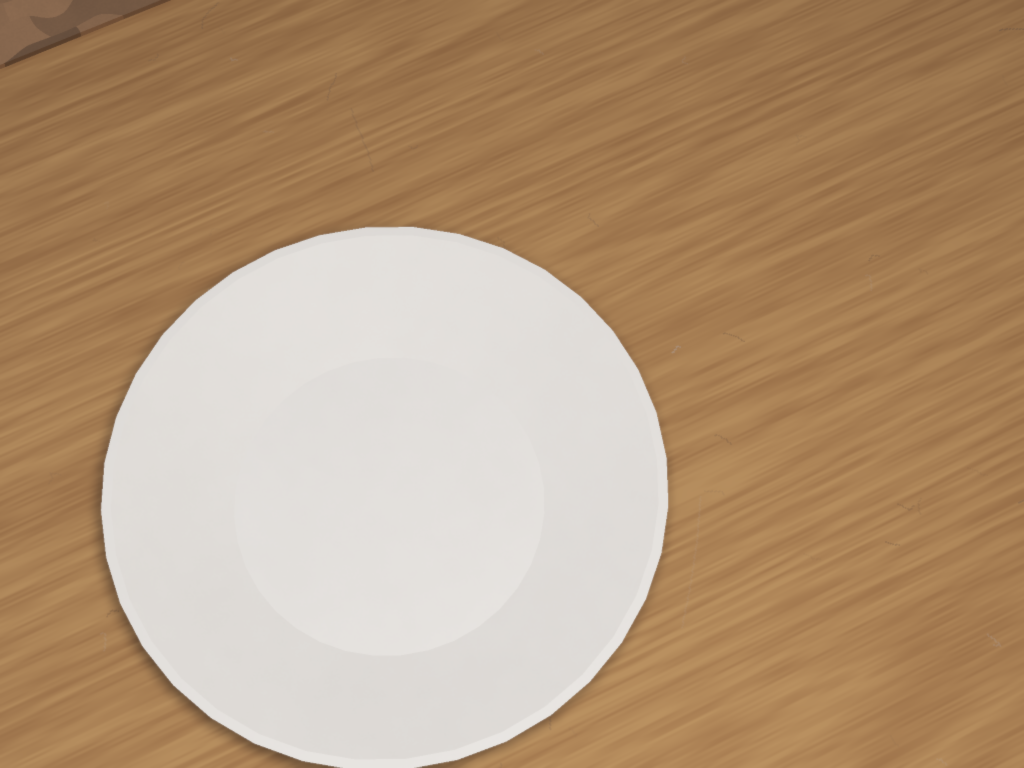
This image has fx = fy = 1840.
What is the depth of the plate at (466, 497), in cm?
57.3
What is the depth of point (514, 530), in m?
0.589
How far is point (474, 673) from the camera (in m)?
0.567
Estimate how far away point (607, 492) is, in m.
0.582
